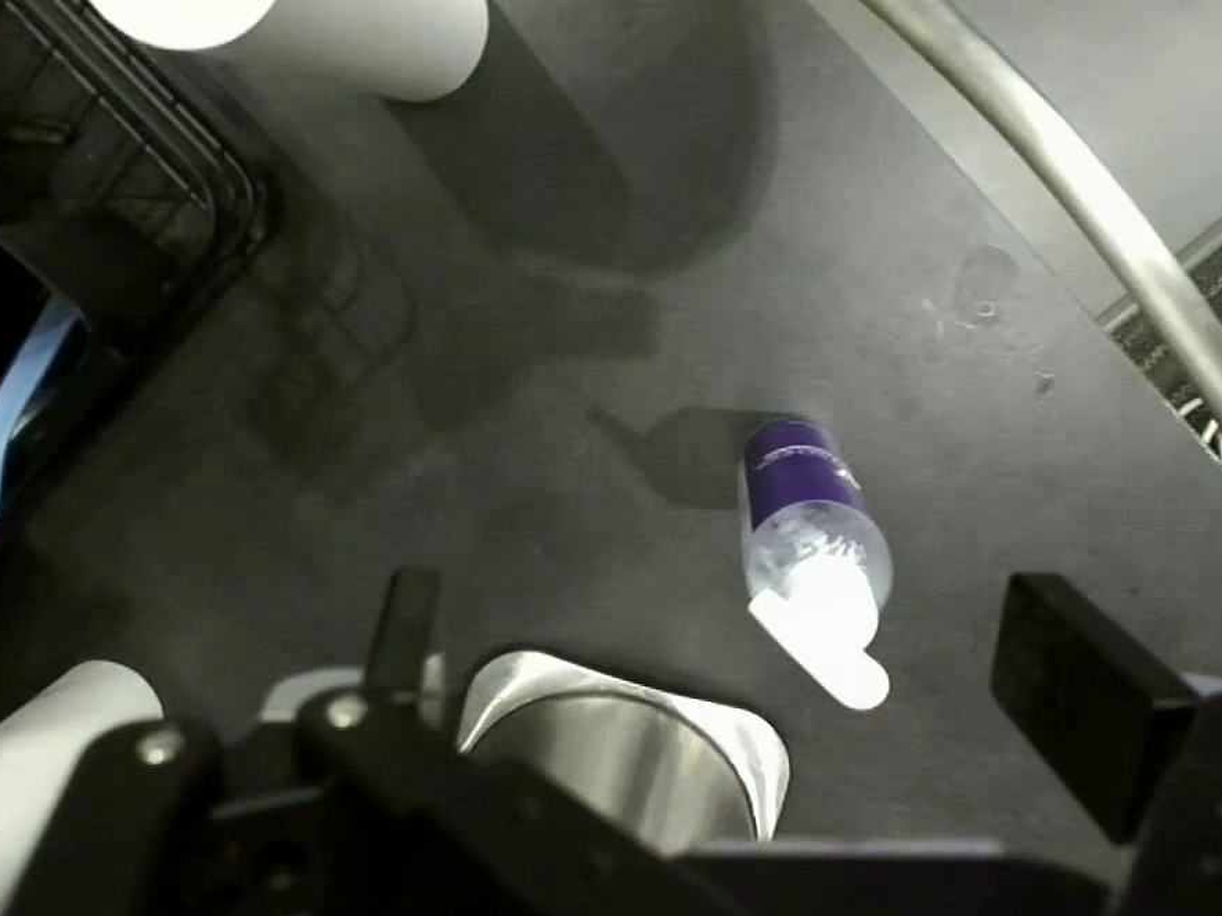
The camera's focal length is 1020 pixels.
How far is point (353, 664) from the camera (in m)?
0.541
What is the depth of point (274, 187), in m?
0.474
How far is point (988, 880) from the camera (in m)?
0.092
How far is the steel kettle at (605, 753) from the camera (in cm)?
50.4
